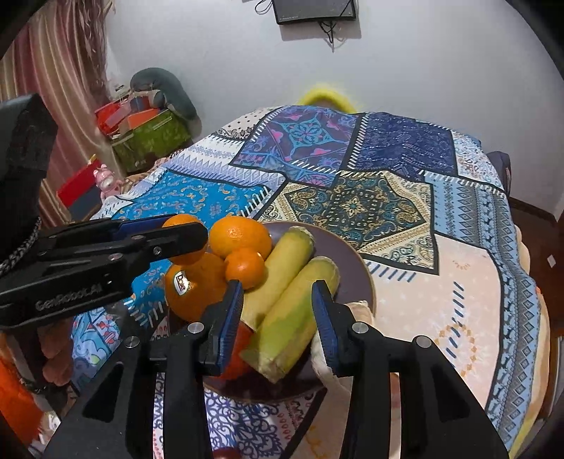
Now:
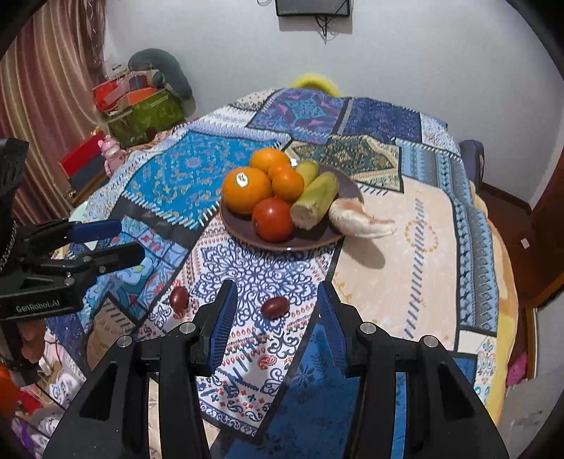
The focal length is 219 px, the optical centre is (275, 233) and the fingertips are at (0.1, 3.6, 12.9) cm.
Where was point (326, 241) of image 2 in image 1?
[302, 393]
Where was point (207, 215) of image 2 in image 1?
[157, 312]
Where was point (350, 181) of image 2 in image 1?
[360, 260]
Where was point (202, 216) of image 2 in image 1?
[152, 312]
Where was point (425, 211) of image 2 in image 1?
[466, 304]
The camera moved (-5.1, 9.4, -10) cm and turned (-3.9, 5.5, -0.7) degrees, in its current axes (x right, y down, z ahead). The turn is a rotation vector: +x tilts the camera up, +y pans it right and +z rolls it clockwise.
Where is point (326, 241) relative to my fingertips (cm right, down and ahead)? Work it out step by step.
Same point in image 1: (302, 393)
Lens distortion: too large to triangulate
Depth ~ 22.8 cm
Right of the camera = (x - centre x) * depth / focal length = (326 - 275) * 22.8 / 219 = 5.3 cm
Down from the camera = (y - centre y) * depth / focal length = (241 - 233) * 22.8 / 219 = 0.8 cm
From the fingertips = (right, down, depth) - fingertips = (5.3, 0.8, 22.8) - (0.1, 3.6, 12.9) = (5.2, -2.8, 9.9) cm
Between the fingers? no
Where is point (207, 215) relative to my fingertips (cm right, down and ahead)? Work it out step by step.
Same point in image 1: (157, 312)
Lens distortion: too large to triangulate
Depth ~ 28.9 cm
Right of the camera ~ -9.4 cm
Down from the camera ~ -2.5 cm
From the fingertips = (right, down, depth) - fingertips = (-9.4, -2.5, 28.9) - (0.1, 3.6, 12.9) = (-9.5, -6.1, 16.0) cm
Between the fingers? no
